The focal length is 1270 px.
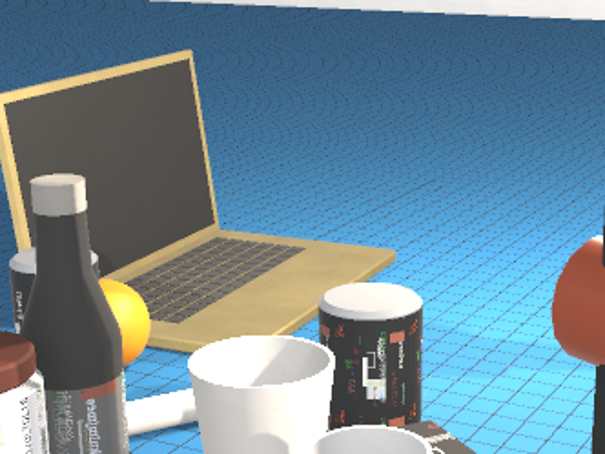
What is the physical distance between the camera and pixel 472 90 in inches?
96.99

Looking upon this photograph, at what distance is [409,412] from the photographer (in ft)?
2.93

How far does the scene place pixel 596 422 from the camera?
2.058ft

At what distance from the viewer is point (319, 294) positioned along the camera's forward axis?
121.8 cm

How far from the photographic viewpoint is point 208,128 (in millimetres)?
2118

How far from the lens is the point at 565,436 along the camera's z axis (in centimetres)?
92.2

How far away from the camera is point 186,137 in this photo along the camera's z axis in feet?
4.60
